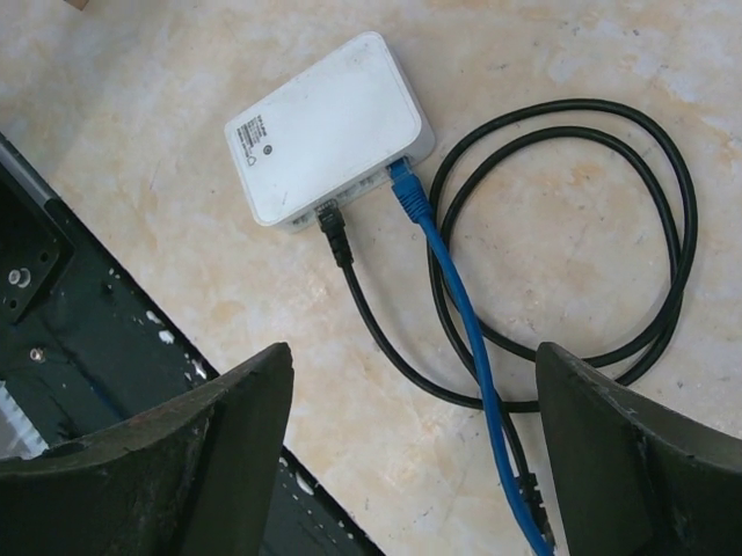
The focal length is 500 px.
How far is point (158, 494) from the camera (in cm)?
7.2
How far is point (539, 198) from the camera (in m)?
0.244
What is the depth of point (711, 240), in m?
0.219
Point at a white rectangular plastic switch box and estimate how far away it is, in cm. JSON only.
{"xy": [317, 139], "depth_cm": 26.0}
